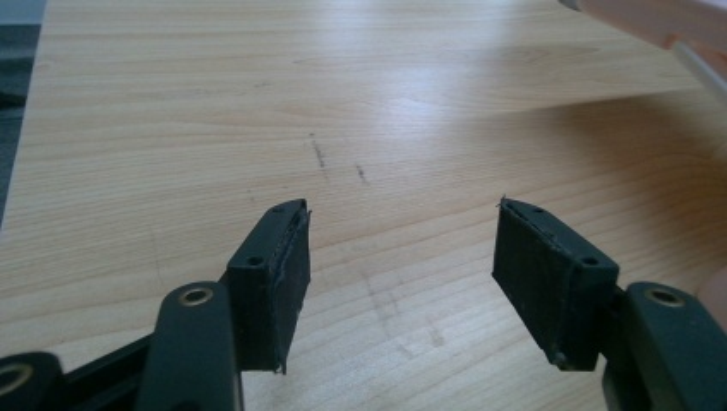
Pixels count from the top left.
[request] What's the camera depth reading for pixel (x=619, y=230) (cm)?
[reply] The image puts pixel (x=619, y=230) at a depth of 23.0 centimeters.
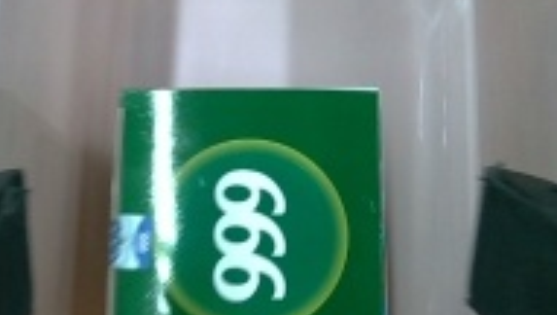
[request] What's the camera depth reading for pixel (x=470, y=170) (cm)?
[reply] The image puts pixel (x=470, y=170) at a depth of 27.6 centimeters.
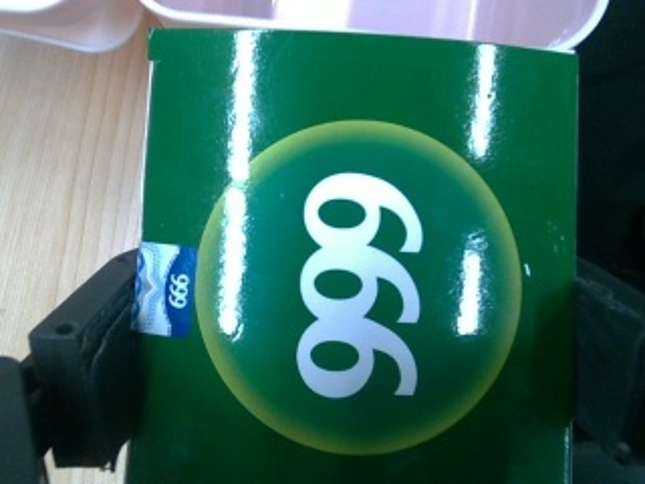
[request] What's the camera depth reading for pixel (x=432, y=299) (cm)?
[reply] The image puts pixel (x=432, y=299) at a depth of 7.4 centimeters.
